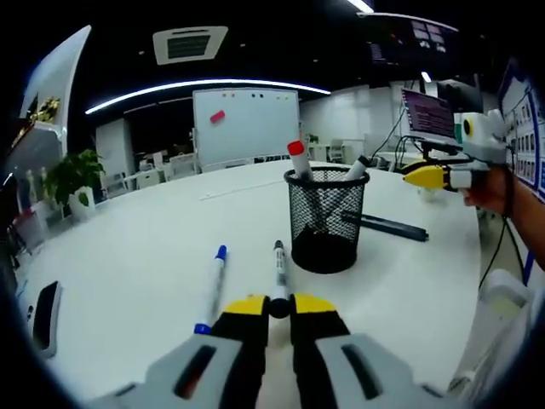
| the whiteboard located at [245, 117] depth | 123.4 cm |
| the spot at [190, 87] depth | 344.9 cm |
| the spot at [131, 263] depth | 19.3 cm |
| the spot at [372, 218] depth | 25.6 cm |
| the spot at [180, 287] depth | 16.1 cm |
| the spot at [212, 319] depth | 11.9 cm |
